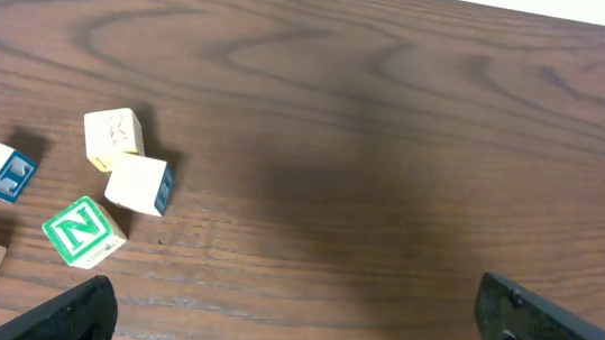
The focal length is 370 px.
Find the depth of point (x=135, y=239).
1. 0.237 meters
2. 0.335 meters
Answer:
1. 0.237 meters
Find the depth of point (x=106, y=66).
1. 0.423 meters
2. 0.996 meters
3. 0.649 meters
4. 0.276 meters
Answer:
4. 0.276 meters
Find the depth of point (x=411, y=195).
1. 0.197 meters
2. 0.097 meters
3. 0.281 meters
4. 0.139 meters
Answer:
3. 0.281 meters
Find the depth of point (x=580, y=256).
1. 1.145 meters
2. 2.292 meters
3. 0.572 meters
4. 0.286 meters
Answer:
4. 0.286 meters
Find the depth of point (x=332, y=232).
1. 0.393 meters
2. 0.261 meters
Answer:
2. 0.261 meters
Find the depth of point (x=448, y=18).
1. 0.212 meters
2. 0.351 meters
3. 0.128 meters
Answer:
2. 0.351 meters
